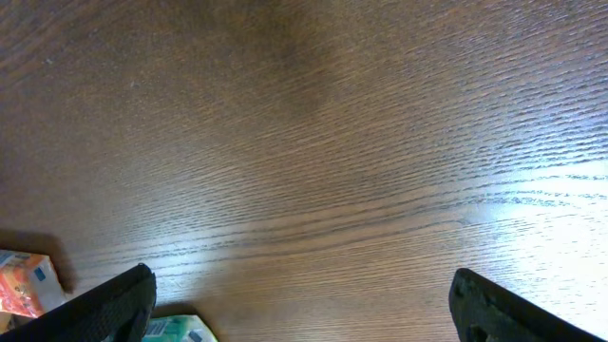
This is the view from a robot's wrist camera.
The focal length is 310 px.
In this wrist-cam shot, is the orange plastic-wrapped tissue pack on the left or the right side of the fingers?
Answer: Left.
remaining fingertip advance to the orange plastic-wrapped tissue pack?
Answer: Roughly 11.8 cm.
